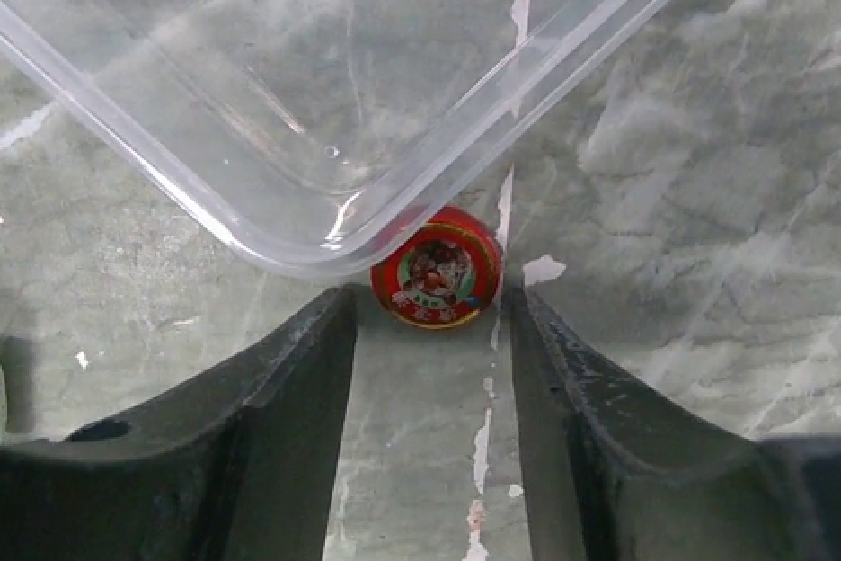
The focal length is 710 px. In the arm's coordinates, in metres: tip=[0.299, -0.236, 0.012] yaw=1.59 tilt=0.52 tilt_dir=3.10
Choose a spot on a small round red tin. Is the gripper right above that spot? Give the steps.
Small round red tin: pixel (435, 270)
Going straight down, the gripper lands at: (465, 309)
Error right in the picture ~ -0.007 m
Error up in the picture ~ 0.009 m
Picture right, in the arm's axes = (cos(yaw), sin(yaw)) = (cos(1.59), sin(1.59)) = (-0.019, 1.000)
Picture up, in the arm's axes = (-sin(yaw), cos(yaw)) = (-1.000, -0.019)
Move = error right * picture right + error up * picture up = -0.007 * (-0.019, 1.000) + 0.009 * (-1.000, -0.019) = (-0.009, -0.007) m
Goal = tip + move = (0.299, -0.236) + (-0.009, -0.007) = (0.290, -0.243) m
Length of the move = sqrt((-0.009)**2 + (-0.007)**2) = 0.011 m
Lined up (within 0.02 m)? 0.011 < 0.02, so yes
